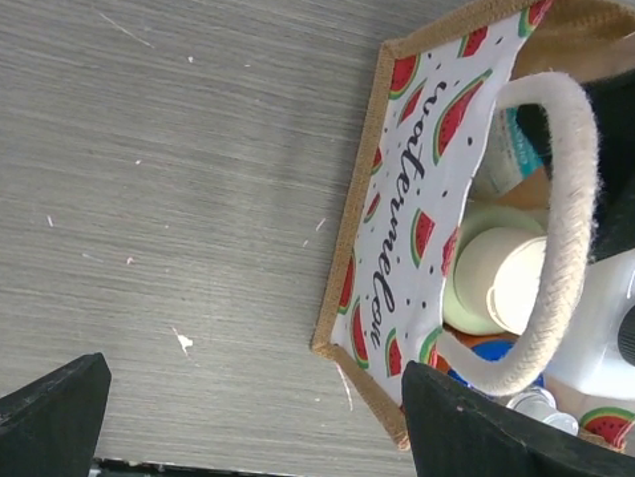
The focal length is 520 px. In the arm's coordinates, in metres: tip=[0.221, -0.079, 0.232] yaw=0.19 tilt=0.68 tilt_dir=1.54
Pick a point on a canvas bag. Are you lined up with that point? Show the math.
Canvas bag: pixel (517, 33)
Spot straight below the gripper: (202, 264)
Gap right in the image ≈ 0.123 m
Gap up in the image ≈ 0.116 m
Image right, in the arm's axes = (cos(yaw), sin(yaw)) = (cos(0.19), sin(0.19)) = (0.982, 0.189)
Image up, in the arm's axes = (-sin(yaw), cos(yaw)) = (-0.189, 0.982)
Move = gap right * image right + gap up * image up = 0.123 * (0.982, 0.189) + 0.116 * (-0.189, 0.982) = (0.099, 0.137) m
Target = tip + move = (0.221, -0.079) + (0.099, 0.137) = (0.320, 0.058) m
Length of the move = sqrt(0.099^2 + 0.137^2) = 0.169 m
Lined up (within 0.02 m)? 0.169 >= 0.02, so no
